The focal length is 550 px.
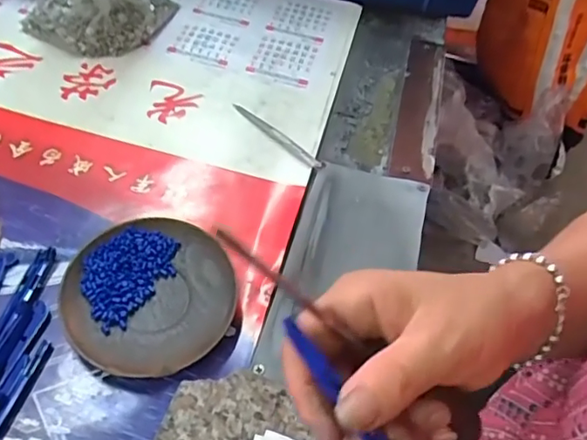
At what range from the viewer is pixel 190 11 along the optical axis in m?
0.580

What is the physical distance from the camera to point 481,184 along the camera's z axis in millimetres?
1212

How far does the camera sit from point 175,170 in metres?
0.450

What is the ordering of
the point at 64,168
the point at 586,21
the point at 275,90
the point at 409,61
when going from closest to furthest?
the point at 64,168 < the point at 275,90 < the point at 409,61 < the point at 586,21

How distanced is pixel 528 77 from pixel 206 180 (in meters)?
1.059

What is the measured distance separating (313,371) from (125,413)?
167 millimetres

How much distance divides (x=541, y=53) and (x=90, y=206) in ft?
3.702

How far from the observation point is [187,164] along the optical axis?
1.494 feet

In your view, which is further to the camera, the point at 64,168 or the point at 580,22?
the point at 580,22

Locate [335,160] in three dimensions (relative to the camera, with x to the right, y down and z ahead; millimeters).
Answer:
(36, -51, 471)

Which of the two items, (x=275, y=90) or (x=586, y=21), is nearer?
(x=275, y=90)

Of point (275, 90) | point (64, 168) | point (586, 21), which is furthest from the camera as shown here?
point (586, 21)

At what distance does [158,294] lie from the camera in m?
0.379

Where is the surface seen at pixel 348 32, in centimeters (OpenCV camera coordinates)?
(5.9, -20.1, 58.5)

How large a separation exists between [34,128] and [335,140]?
0.261 meters

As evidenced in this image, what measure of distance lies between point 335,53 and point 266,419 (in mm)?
379

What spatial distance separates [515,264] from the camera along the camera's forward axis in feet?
0.980

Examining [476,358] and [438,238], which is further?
[438,238]

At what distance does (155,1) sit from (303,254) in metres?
0.325

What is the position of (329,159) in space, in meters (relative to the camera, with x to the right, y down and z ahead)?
(0.030, -0.052, 0.470)

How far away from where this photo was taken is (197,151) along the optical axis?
46.2 centimetres

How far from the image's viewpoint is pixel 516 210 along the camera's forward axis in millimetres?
1264

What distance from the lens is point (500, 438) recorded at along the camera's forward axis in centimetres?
39.4
